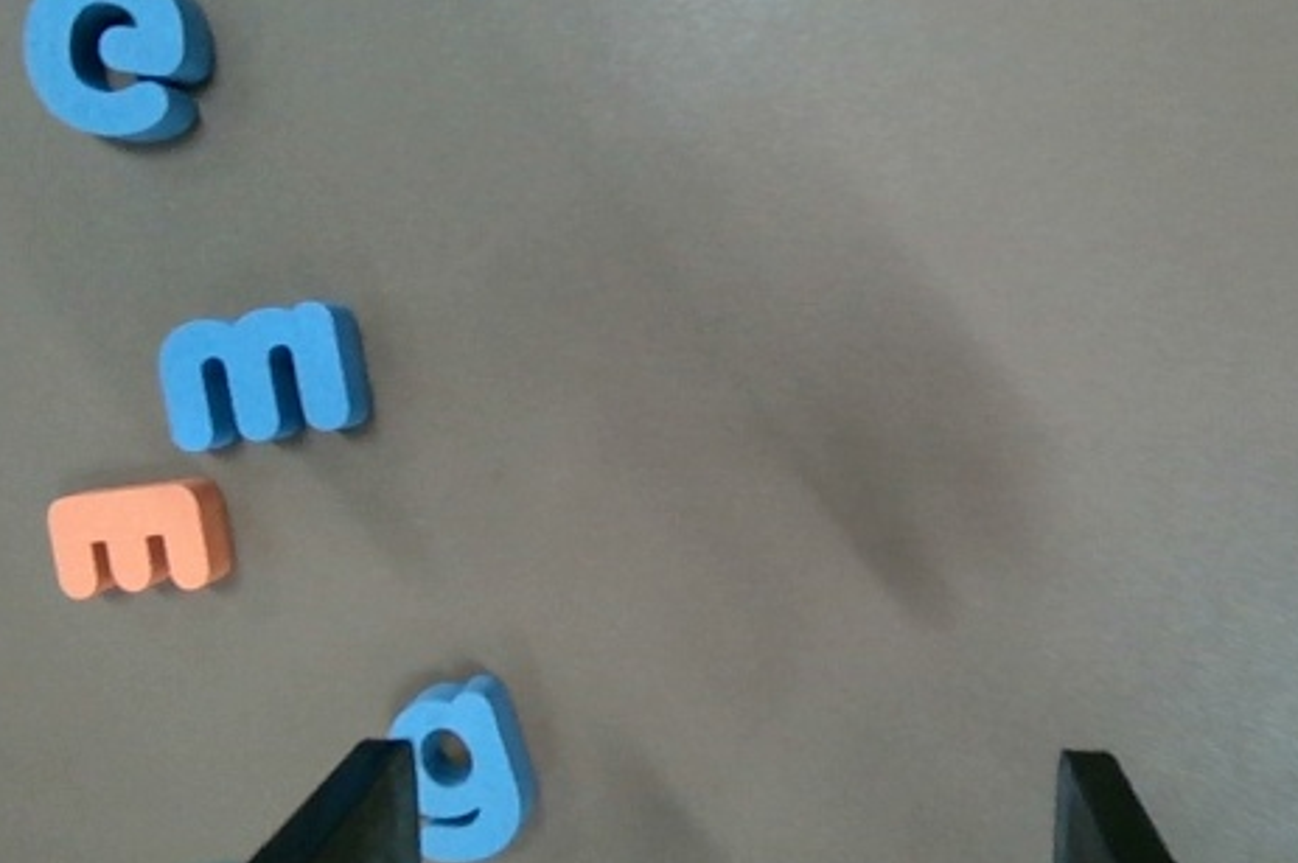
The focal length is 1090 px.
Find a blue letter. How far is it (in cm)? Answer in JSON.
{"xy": [105, 15], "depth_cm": 20.1}
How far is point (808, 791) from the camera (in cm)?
20.7
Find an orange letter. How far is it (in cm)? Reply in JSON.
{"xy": [130, 539], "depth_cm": 20.6}
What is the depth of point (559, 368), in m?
0.203
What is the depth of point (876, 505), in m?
0.200
